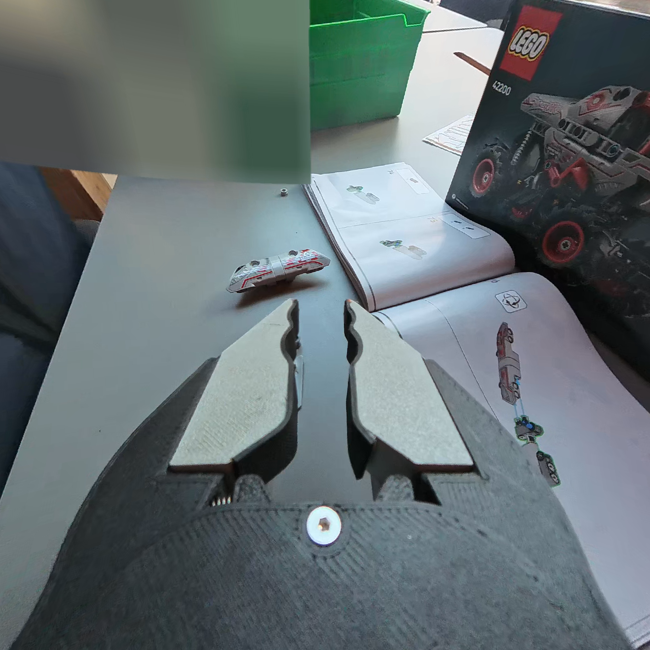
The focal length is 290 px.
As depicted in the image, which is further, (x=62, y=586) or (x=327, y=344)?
(x=327, y=344)

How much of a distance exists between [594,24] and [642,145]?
0.068m

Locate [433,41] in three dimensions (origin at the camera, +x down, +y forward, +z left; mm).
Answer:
(-613, 630, -235)

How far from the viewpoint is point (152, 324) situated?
0.215 m

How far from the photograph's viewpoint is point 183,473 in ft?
0.202

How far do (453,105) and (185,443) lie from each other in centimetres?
55.9

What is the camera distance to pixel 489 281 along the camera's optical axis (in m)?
0.218

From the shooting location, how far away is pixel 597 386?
17.9 cm

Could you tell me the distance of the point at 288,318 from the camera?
11.6 centimetres

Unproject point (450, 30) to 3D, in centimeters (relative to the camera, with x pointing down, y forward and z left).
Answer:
(-68.9, 68.4, -29.3)

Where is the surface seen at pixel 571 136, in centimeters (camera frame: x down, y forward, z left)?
(-11.5, 17.6, -15.0)

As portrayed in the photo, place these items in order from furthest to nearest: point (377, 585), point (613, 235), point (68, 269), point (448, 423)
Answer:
point (68, 269) > point (613, 235) > point (448, 423) > point (377, 585)

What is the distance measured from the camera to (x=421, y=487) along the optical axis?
0.205 feet

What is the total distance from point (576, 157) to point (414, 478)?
8.79 inches

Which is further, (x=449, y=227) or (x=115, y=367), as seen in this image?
(x=449, y=227)

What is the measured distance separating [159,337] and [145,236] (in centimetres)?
12.8

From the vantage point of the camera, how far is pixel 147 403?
0.179 metres

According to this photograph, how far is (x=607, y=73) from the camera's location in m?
0.154

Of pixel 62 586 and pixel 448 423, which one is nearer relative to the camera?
pixel 62 586

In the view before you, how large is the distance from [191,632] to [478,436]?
0.216 feet

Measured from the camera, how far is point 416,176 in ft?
1.056

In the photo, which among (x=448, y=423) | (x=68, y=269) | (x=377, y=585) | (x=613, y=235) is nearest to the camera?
(x=377, y=585)

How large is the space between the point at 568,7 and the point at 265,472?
0.273 meters
